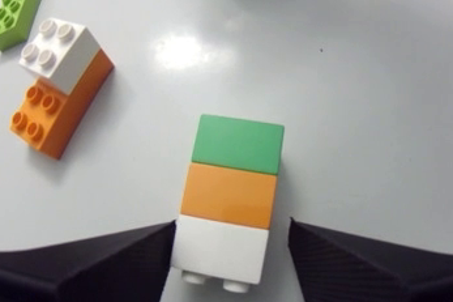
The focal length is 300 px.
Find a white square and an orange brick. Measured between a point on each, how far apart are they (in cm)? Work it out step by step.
White square: at (56, 56), depth ~ 11.9 cm
Orange brick: at (227, 194), depth ~ 10.1 cm
Difference in the image plane ~ 10.1 cm
Depth difference = 11.9 - 10.1 = 1.8 cm
Distance = sqrt(difference in the image plane**2 + depth difference**2) = sqrt(10.1**2 + 1.8**2) = 10.3 cm
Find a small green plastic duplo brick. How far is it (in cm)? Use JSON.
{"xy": [11, 28], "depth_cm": 15.8}
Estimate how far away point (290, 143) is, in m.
0.137
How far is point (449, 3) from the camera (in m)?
0.160
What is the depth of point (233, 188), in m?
0.101
